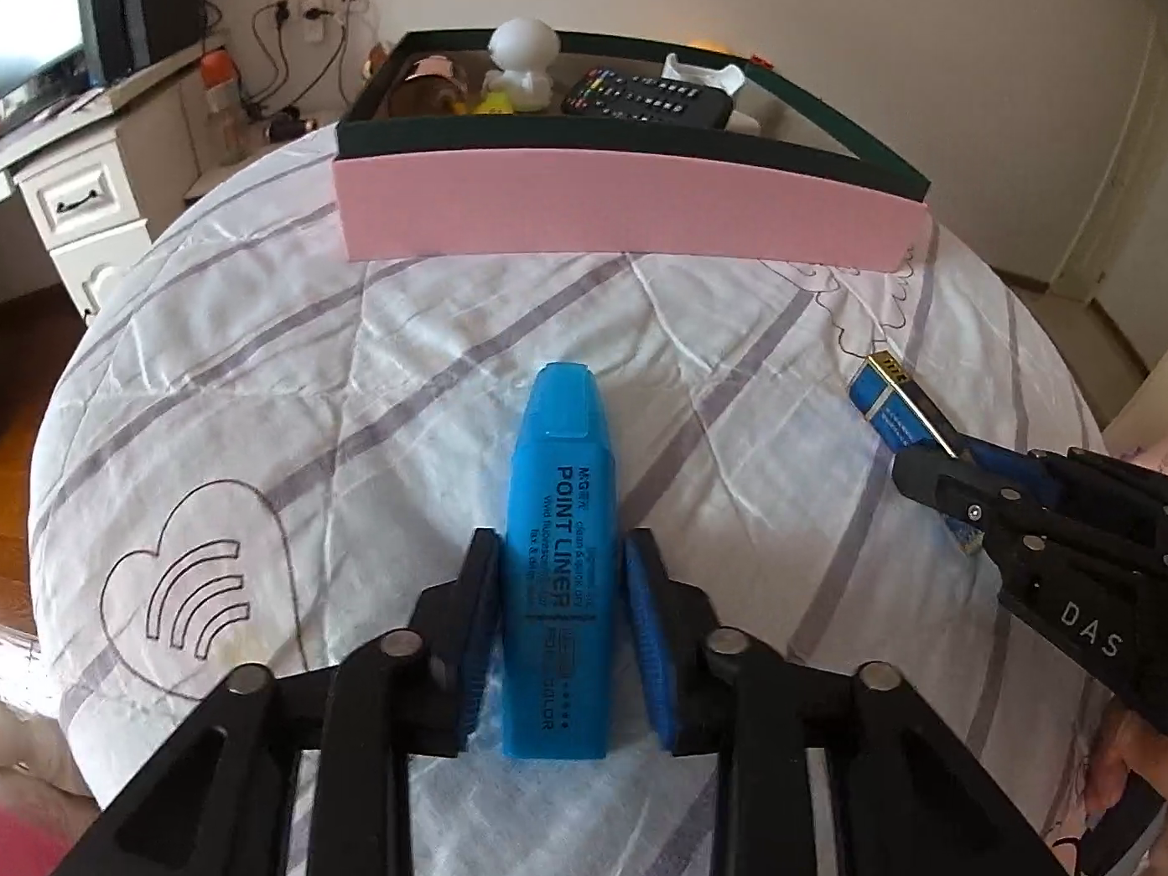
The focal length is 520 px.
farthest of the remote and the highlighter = The remote
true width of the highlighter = 2.5 cm
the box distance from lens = 20.0 cm
